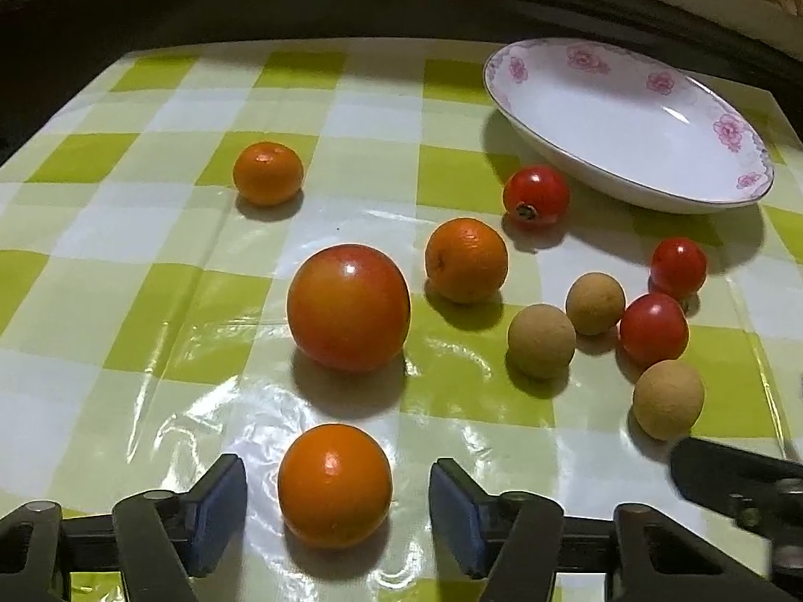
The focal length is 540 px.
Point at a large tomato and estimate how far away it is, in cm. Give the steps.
Position in the image: (348, 306)
Opposite edges: (348, 244), (348, 373)
Span in pixels = 373 - 244 = 129 px
Real span ≈ 4.3 cm
Depth = focal length · real span / span in pixels = 540 · 4.3 / 129 = 18.0 cm
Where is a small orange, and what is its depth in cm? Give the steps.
Position in the image: (335, 485)
Opposite edges: (334, 424), (334, 550)
Span in pixels = 550 - 424 = 126 px
Real span ≈ 3.6 cm
Depth = focal length · real span / span in pixels = 540 · 3.6 / 126 = 15.4 cm
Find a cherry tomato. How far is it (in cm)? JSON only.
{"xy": [535, 197], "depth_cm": 23.0}
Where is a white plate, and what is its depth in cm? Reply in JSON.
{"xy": [625, 122], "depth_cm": 29.9}
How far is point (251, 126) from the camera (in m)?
0.305
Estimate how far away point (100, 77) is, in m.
0.364
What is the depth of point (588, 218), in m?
0.253
